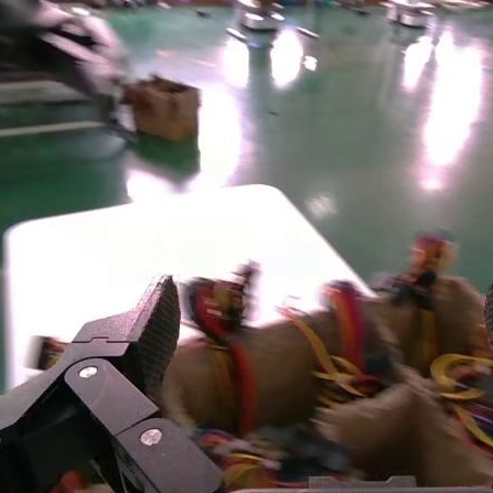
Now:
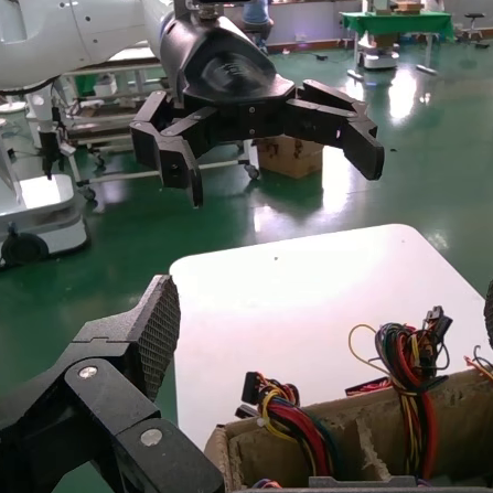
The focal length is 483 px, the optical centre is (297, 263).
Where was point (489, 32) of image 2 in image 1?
[369, 0]
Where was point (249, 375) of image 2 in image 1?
[37, 338]
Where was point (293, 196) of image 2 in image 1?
[170, 159]
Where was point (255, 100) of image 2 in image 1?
moved
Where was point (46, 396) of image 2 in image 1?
on the gripper
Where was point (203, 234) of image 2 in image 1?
[69, 200]
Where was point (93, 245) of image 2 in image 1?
out of view
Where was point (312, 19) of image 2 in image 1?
out of view
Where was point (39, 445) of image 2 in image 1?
on the gripper
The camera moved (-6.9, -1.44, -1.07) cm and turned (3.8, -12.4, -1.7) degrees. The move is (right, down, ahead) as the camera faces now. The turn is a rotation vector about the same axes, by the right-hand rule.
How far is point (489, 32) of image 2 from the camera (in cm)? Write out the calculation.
In image 1: (369, 0)
Lens distortion: small
With the camera's turn undone = (369, 0) rotated by (-3.8, 12.4, 1.7) degrees = (484, 30)
Shift in x = 484 − 489 = -5 px, too small to triangulate
Estimated depth ≈ 569.8 cm
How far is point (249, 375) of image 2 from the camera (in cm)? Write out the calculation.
In image 1: (37, 338)
Lens distortion: small
With the camera's turn undone = (37, 338) rotated by (-3.8, 12.4, 1.7) degrees = (155, 358)
Shift in x = 155 − 249 = -94 px
Pixels from centre = 155 − 297 = -142 px
Depth = (focal length × move right − pixels from centre × move ahead) ÷ shift = (483 × (-6.9) − (-142) × (-1.07)) ÷ (-94) = (-3332.7 − 151.94) ÷ (-94) = -3484.64 ÷ (-94) = 37.1 cm
